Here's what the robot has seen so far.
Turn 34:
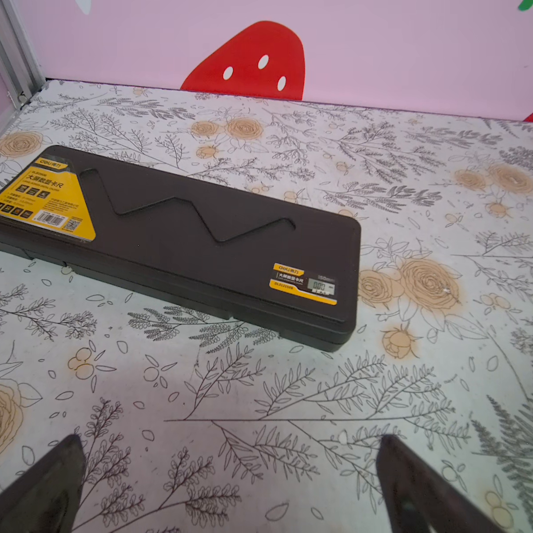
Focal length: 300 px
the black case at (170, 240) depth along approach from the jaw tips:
0.116 m
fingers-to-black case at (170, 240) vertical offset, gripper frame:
0.025 m up
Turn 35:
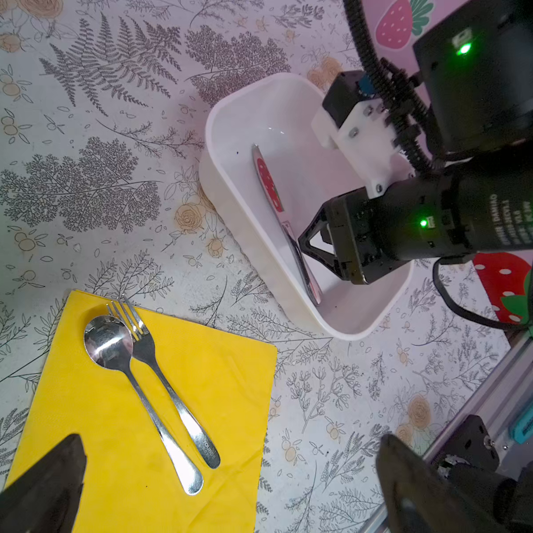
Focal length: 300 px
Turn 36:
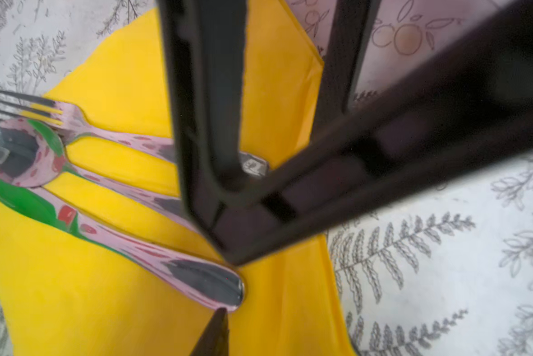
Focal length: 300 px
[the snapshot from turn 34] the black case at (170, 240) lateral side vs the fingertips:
left
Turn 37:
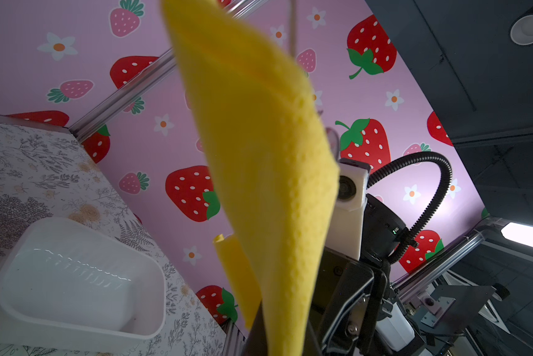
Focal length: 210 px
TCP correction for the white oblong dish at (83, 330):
0.268 m to the left, then 0.210 m down
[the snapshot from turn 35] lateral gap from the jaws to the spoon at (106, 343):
0.100 m to the left
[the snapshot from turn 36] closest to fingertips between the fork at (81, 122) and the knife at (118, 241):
the knife
